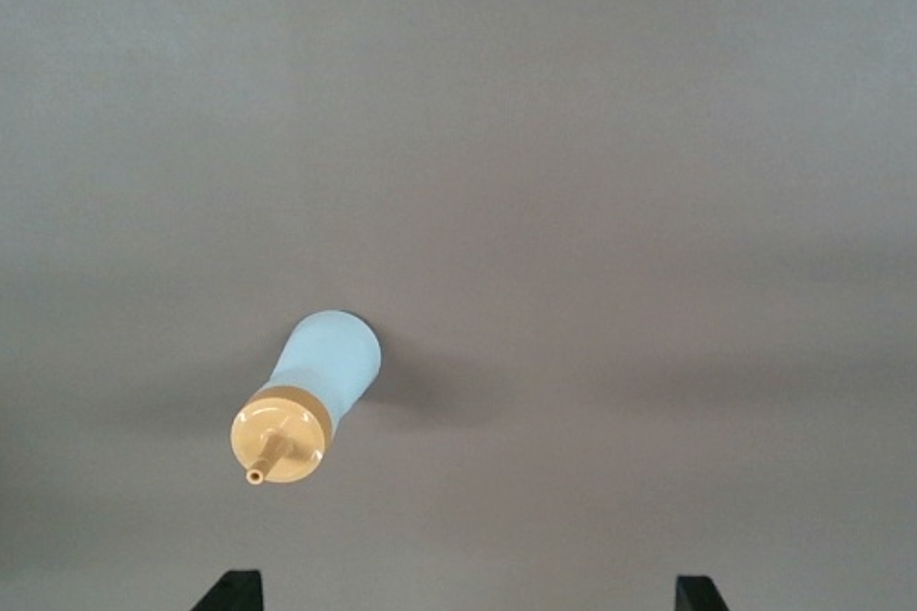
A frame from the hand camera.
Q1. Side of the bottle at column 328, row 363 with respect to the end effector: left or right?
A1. left

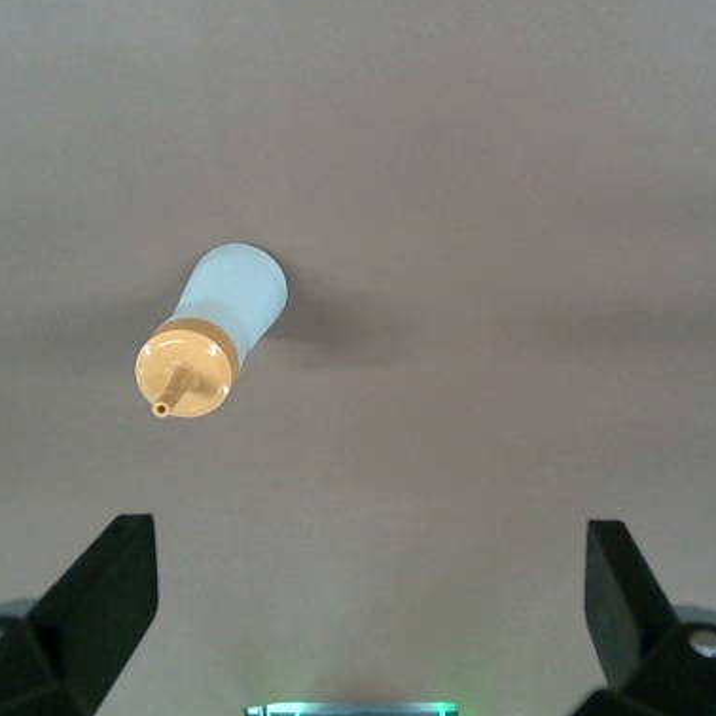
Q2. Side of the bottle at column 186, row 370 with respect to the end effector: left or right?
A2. left

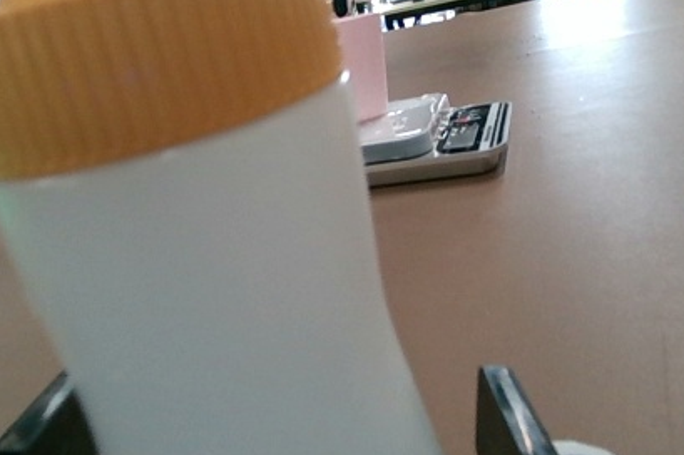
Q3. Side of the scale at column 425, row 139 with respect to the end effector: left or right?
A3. right

